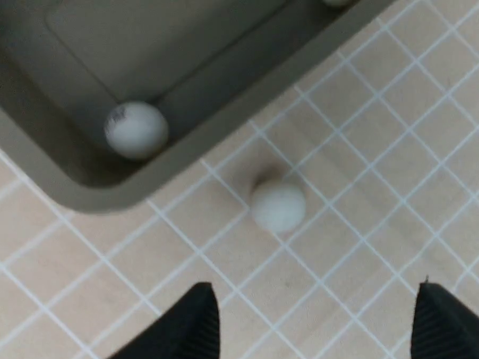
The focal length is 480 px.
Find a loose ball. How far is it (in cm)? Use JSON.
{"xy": [279, 205], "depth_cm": 32.3}
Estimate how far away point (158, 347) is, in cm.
8.5
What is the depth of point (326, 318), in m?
0.358
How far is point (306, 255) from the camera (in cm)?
36.0
